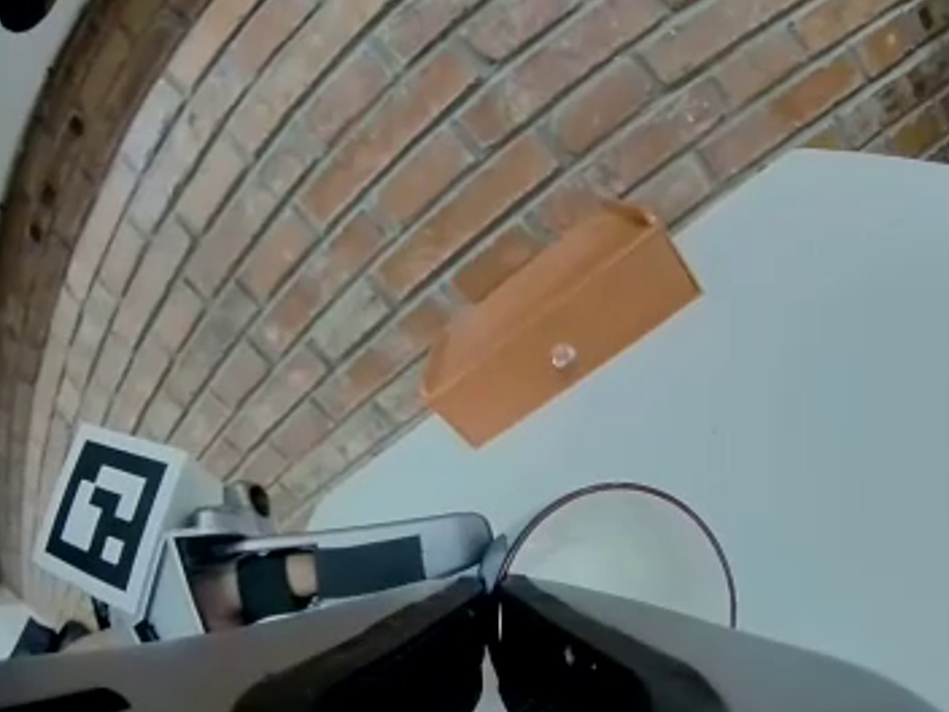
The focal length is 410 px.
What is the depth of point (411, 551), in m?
0.151
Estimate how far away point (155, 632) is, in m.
0.107
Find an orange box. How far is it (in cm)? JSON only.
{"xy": [594, 292], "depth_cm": 30.0}
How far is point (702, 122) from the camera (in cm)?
34.7
